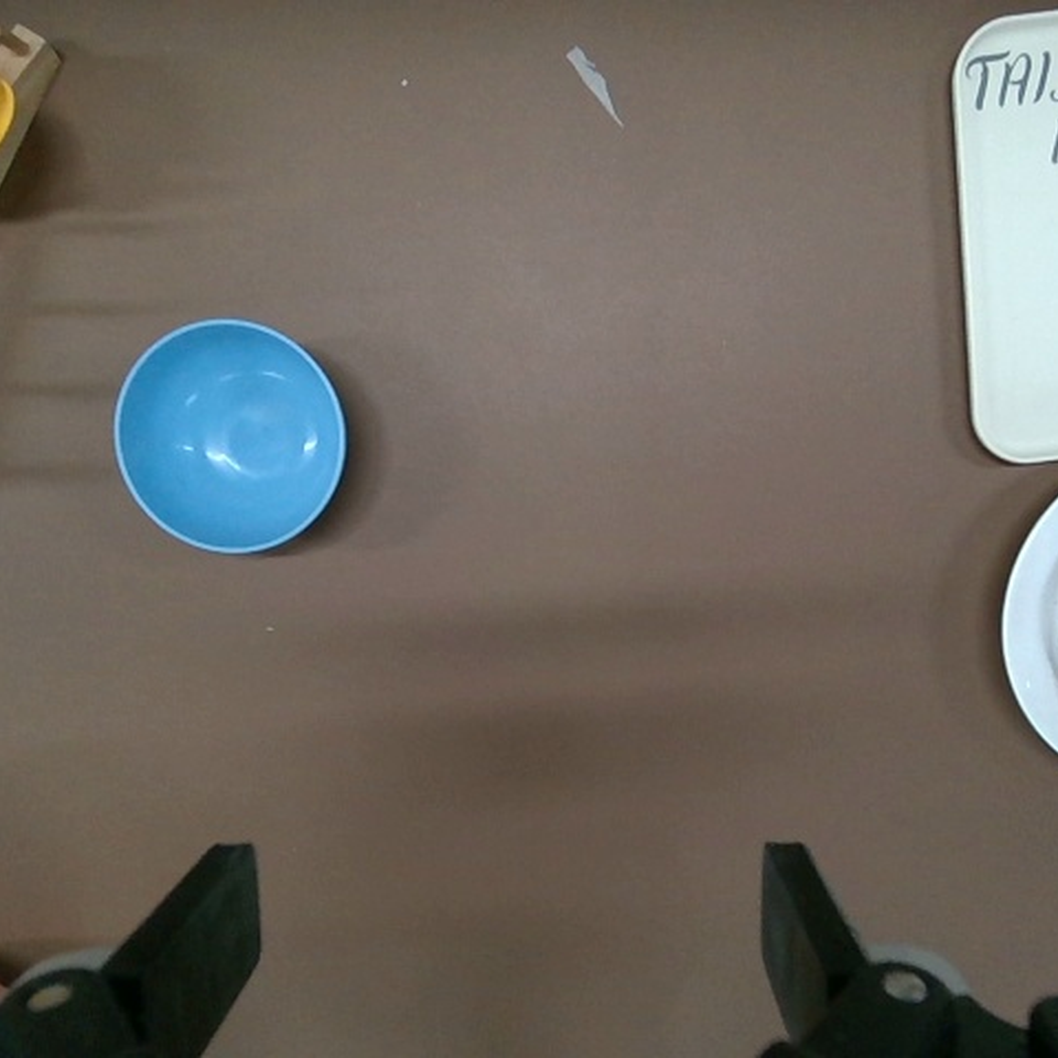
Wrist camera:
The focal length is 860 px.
Looking at the picture, what's the actual width of the blue bowl?

0.130 m

Estimate the camera's range to the blue bowl.

0.528 m

